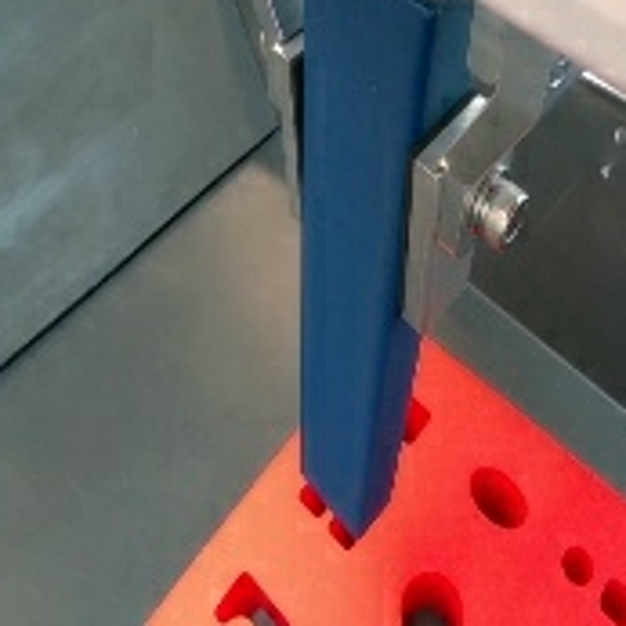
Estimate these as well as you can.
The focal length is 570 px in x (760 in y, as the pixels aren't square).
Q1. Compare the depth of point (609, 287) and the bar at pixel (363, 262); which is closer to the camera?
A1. the bar at pixel (363, 262)

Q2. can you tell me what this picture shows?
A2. a metal gripper is holding a blue bar upright at a red board with holes in it, with grey surfaces around.

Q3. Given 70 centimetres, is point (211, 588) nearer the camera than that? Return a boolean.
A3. true

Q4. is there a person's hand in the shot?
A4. no, no hand in view

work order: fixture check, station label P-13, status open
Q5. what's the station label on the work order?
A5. it's P-13

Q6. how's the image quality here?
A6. it's a bit soft and low-res, but the main things are still easy to make out.

